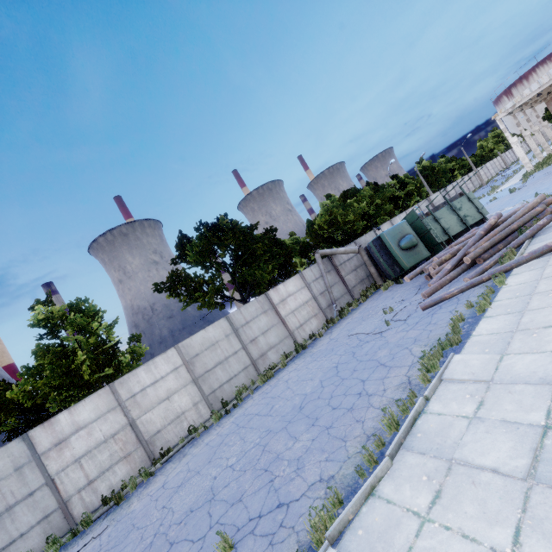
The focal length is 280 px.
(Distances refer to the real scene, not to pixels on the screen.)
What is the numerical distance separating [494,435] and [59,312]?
16235 mm

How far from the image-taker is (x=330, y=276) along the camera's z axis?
19016 millimetres

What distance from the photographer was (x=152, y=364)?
12.4 metres

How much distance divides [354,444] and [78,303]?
1339cm

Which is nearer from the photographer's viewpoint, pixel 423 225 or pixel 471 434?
pixel 471 434

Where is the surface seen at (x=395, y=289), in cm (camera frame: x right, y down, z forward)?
(718, 80, 1658)

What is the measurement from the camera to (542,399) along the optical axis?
4.51 meters

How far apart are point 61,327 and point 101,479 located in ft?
22.3

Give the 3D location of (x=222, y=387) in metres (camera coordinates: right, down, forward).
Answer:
(-2.63, 5.45, 13.46)

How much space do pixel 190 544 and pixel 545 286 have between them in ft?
35.8

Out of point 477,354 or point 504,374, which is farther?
point 477,354

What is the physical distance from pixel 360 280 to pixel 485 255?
28.1 feet

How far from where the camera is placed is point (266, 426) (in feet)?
29.5

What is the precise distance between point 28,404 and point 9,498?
385 cm

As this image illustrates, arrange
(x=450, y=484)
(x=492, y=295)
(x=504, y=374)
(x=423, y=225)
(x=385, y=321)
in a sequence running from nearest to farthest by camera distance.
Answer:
(x=450, y=484) → (x=504, y=374) → (x=492, y=295) → (x=385, y=321) → (x=423, y=225)

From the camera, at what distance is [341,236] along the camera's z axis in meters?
24.8

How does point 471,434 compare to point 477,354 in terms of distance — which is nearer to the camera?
point 471,434

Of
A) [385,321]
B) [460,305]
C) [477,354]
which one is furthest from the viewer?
[385,321]

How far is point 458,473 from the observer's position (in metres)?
4.14

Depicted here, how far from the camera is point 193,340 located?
13.5 metres

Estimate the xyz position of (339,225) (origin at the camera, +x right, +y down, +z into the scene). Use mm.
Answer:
(5563, -4427, 24219)

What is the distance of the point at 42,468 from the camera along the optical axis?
384 inches

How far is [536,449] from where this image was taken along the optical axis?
3.84 meters
